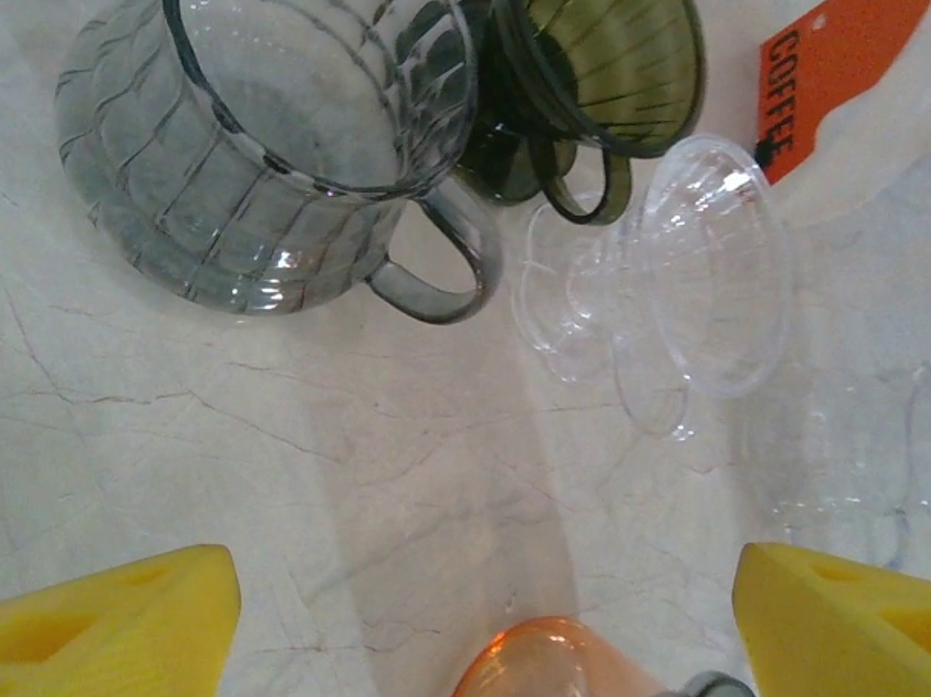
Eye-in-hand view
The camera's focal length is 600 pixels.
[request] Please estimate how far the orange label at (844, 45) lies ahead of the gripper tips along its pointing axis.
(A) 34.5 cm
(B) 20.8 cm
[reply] (A)
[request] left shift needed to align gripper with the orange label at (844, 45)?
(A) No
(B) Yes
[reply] (A)
